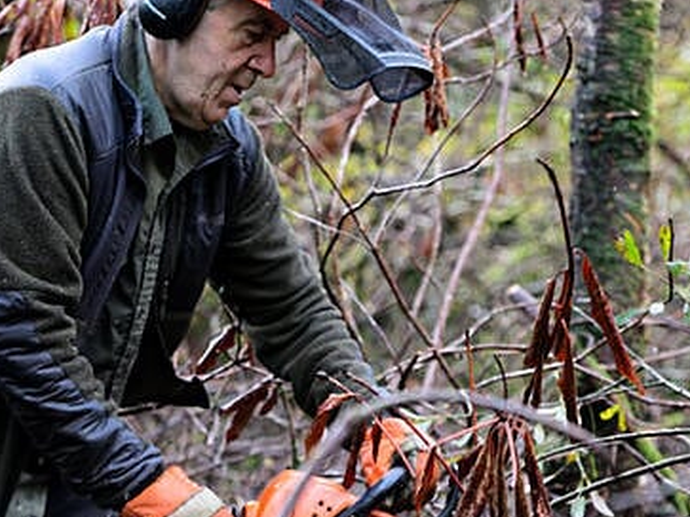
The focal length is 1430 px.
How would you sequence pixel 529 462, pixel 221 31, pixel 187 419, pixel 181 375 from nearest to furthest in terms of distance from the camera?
pixel 529 462 → pixel 221 31 → pixel 181 375 → pixel 187 419

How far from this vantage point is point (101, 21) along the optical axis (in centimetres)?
364

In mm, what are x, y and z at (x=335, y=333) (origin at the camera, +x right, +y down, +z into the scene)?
(-22, 170, 3251)

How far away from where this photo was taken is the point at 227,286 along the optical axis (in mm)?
3321

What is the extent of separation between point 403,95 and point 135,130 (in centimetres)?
53

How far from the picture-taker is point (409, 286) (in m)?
6.95

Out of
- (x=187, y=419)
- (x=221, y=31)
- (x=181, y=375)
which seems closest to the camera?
(x=221, y=31)

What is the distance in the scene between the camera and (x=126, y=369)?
118 inches

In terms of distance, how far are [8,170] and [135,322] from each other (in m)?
0.47

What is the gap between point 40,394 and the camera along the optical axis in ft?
8.76

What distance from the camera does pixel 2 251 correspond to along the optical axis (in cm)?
263

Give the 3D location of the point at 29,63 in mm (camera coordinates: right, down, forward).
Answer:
(-618, -382, 2792)

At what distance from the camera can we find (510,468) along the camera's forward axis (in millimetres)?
2388

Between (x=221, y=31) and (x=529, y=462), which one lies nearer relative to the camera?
(x=529, y=462)

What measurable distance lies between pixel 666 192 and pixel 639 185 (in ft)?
14.8

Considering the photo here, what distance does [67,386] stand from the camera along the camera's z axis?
2.69 m

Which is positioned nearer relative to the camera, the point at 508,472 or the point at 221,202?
the point at 508,472

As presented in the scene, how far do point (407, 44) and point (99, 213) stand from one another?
27.1 inches

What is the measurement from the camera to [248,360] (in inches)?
149

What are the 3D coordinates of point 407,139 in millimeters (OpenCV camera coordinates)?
(350, -668, 8139)

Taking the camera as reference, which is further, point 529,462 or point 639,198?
point 639,198

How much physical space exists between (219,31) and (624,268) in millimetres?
1503

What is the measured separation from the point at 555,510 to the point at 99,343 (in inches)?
49.2
